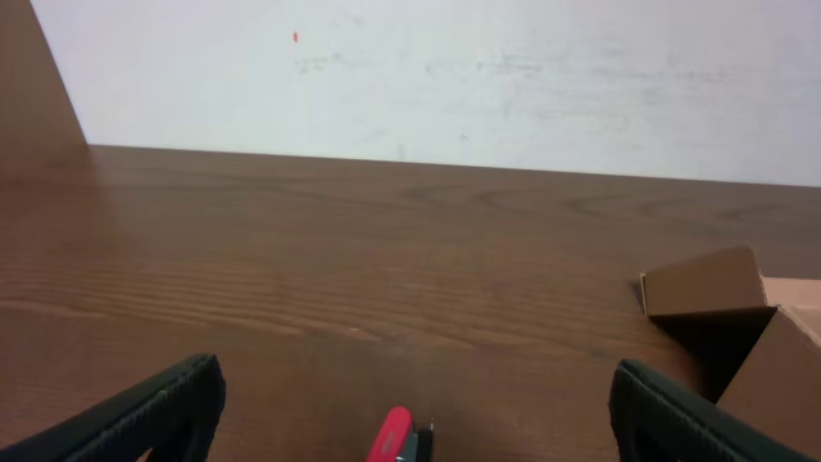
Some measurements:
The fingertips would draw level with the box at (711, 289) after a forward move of 165 millimeters.
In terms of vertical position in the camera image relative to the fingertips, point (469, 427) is further down.
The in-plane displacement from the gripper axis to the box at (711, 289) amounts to 203 millimeters right and 86 millimeters down.
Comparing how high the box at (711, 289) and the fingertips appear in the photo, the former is higher.
